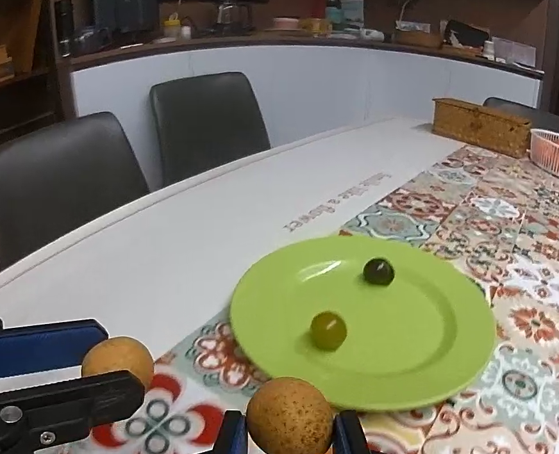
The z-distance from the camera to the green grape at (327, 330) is 28 cm.
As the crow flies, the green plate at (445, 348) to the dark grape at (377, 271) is 10 cm.
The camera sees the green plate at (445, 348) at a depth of 28 cm.
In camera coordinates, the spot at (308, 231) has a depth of 47 cm.
